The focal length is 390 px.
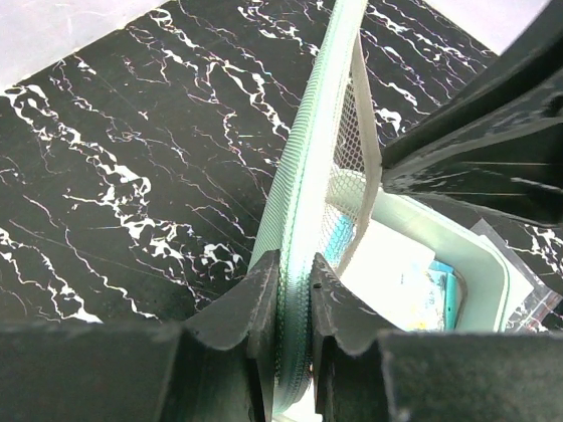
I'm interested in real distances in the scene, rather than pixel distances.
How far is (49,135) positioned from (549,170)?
0.49 meters

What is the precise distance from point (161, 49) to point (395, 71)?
1.121 feet

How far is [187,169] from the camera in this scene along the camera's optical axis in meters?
0.47

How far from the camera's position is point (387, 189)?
0.19 m

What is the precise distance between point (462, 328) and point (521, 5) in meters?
0.56

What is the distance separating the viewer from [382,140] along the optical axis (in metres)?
0.53

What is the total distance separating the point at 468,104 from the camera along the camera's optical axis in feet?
0.54

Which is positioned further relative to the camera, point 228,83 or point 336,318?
point 228,83

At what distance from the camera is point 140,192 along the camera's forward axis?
1.474 ft

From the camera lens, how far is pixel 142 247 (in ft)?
1.39

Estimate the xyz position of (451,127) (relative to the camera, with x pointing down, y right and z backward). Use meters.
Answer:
(-0.038, 0.077, -0.173)

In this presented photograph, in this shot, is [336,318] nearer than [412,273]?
Yes

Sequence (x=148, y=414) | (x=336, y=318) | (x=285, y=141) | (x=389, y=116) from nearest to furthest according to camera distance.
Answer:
(x=148, y=414), (x=336, y=318), (x=285, y=141), (x=389, y=116)

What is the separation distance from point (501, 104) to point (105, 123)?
0.44 m

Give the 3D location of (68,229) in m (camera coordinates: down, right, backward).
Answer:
(0.020, -0.224, -0.420)

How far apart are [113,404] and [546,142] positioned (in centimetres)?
17.3

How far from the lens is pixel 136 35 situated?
0.54m

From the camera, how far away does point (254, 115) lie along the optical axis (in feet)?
1.70

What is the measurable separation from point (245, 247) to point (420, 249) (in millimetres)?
197

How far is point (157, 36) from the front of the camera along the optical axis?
544 millimetres

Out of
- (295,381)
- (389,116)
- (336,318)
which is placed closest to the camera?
(336,318)

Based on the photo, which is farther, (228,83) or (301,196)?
(228,83)

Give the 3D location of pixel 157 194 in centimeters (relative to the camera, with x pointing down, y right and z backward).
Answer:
(-1.9, -14.1, -45.1)
